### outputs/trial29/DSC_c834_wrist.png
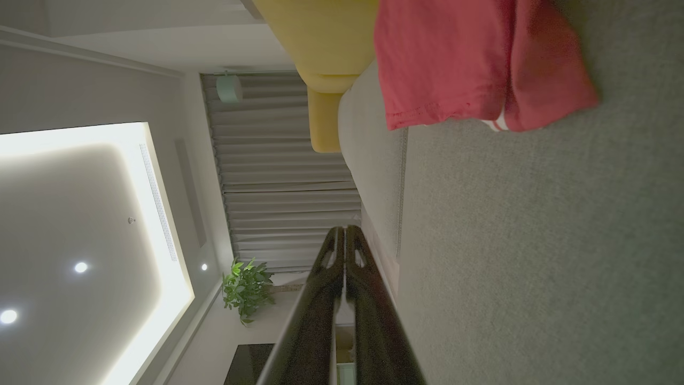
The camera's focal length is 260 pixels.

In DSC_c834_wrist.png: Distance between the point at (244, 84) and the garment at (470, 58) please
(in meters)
Around 3.78 meters.

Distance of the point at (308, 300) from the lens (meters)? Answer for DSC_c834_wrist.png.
Around 0.07 meters.

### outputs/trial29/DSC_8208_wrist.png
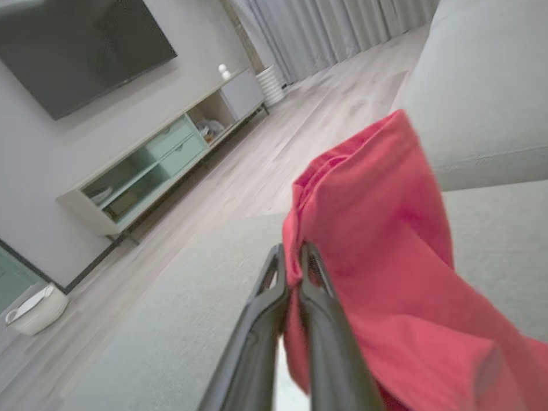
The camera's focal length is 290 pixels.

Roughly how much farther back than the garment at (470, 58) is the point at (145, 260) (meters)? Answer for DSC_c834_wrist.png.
Around 2.60 meters.

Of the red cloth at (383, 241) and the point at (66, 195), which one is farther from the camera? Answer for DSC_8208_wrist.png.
The point at (66, 195).

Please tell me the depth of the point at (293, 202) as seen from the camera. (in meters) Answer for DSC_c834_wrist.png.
Around 3.91 meters.

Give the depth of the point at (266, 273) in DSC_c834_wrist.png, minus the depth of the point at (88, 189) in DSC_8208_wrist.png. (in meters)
1.49 meters.

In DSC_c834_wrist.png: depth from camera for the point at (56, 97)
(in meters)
Around 1.72 meters.

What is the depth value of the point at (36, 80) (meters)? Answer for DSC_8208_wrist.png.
Around 1.85 meters.

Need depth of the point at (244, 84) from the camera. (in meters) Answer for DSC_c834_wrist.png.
Around 3.32 meters.

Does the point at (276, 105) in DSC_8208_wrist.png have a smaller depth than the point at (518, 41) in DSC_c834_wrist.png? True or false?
False.

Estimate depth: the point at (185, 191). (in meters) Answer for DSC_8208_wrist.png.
Around 2.41 meters.

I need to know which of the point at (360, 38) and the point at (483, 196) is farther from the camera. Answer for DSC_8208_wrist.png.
The point at (360, 38).

